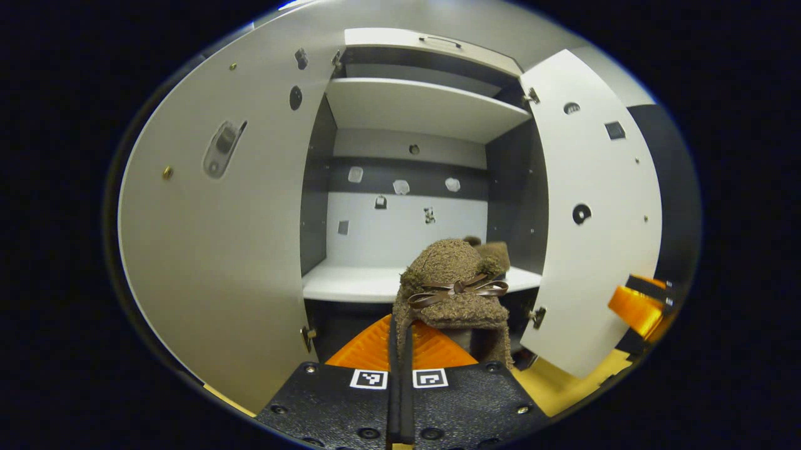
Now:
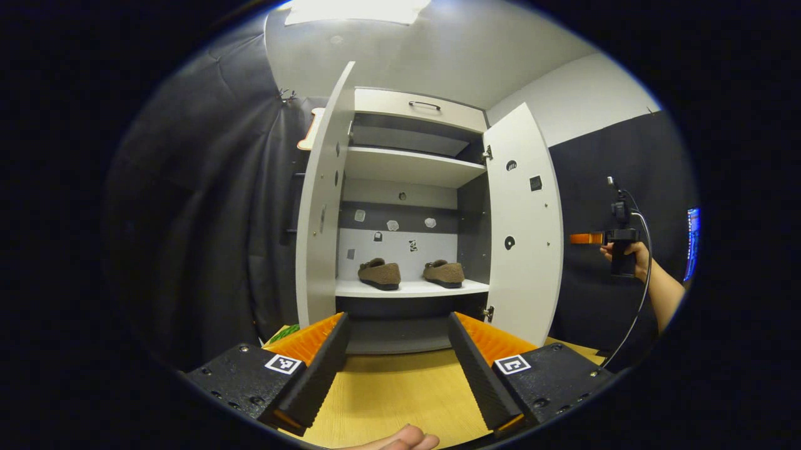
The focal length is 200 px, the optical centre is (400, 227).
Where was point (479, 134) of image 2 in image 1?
[514, 77]
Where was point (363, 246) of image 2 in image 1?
[360, 216]
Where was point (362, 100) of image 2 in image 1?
[358, 35]
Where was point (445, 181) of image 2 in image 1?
[470, 132]
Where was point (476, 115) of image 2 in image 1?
[507, 62]
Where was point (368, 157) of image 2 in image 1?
[363, 91]
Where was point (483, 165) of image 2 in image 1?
[526, 110]
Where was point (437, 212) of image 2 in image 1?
[460, 171]
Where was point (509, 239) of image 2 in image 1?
[581, 208]
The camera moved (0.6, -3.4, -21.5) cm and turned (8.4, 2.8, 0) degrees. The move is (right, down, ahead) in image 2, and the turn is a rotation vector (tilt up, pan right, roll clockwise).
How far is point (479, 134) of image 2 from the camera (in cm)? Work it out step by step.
Same point in image 1: (514, 77)
Lens distortion: too large to triangulate
Depth by eye ≈ 62.5 cm
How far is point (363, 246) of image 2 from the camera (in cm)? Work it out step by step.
Same point in image 1: (360, 216)
Lens distortion: small
Without the rotation = (360, 216) rotated by (-8.4, -2.8, 0) degrees = (350, 245)
Shift in x = 350 − 363 = -13 px
Pixels from centre = 350 − 400 = -50 px
Depth = (focal length × move right − pixels from centre × move ahead) / shift = (200 × 0.6 − (-50) × (-21.5)) / (-13) = (120 − 1075) / (-13) = -955 / (-13) = 73.5 cm
